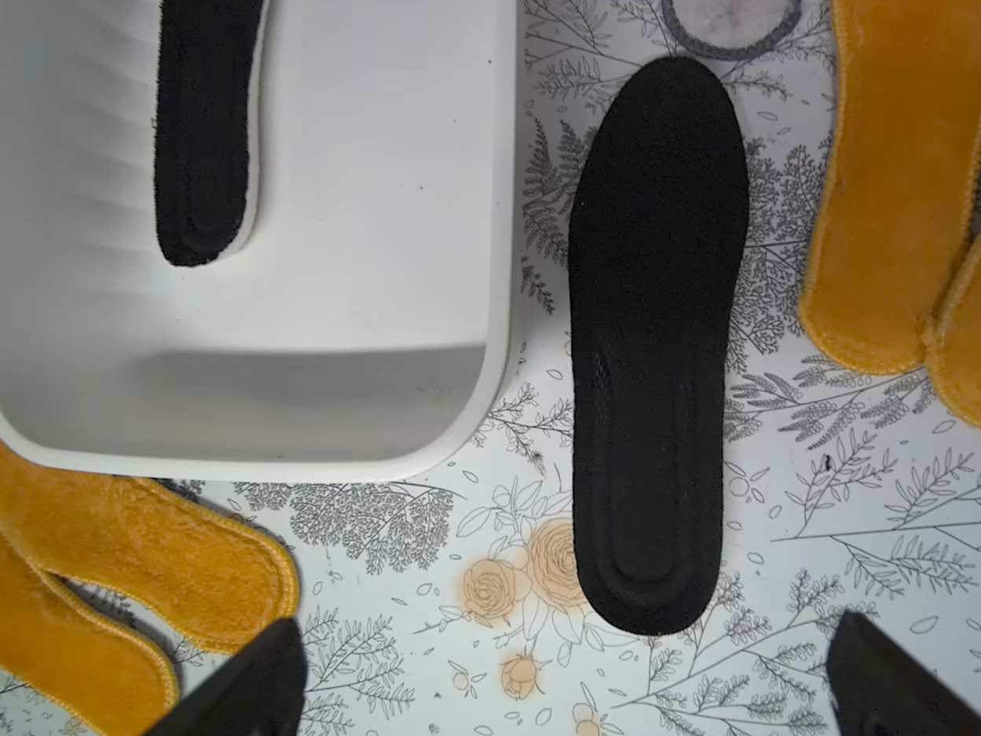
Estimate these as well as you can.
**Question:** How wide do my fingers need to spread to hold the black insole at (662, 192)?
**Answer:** Around 6.7 centimetres.

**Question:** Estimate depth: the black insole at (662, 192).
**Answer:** Around 23.7 centimetres.

